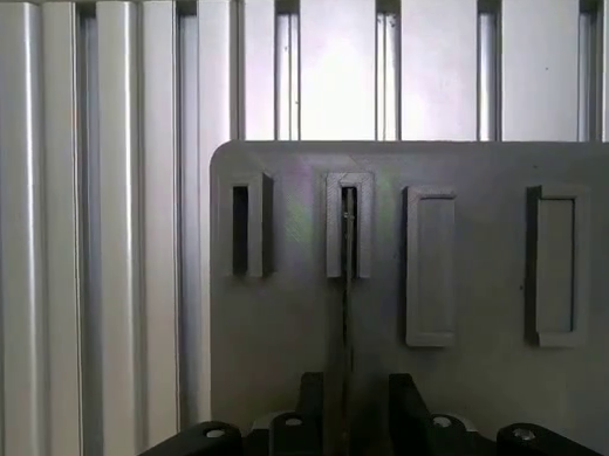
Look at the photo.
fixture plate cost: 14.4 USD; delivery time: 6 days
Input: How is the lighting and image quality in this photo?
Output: The image is a bit soft, with bright reflections on the metal slats and a darker area around the gripper.
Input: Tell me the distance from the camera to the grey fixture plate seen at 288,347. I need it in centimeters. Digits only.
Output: 17.4
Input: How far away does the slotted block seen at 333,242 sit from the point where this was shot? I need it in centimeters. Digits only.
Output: 15.4
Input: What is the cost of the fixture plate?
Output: 14.4 USD
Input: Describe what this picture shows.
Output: A dark gripper at the bottom of the view reaches over a grey plate with raised rectangular features, some with slots, resting on a slatted metal surface.
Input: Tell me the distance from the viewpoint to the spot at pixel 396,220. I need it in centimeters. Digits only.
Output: 17.2
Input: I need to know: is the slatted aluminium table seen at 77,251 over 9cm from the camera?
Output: yes
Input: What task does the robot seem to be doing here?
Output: It seems to be lining up a thin, flat part with a narrow slot on a grey plate, either to insert it or pull it out.
